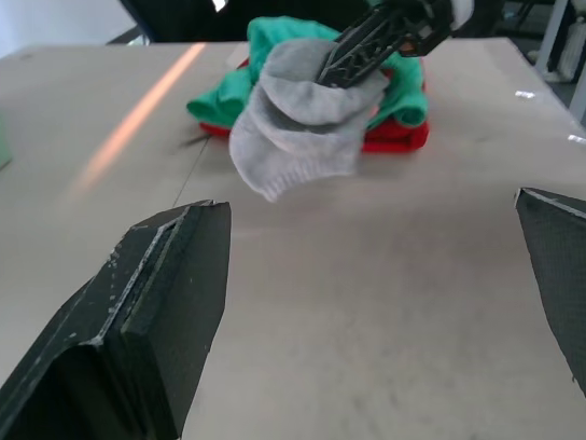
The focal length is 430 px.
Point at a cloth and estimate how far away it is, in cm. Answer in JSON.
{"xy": [298, 133], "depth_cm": 27.5}
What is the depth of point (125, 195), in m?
0.319
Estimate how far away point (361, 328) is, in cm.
22.1
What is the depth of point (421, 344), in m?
0.212
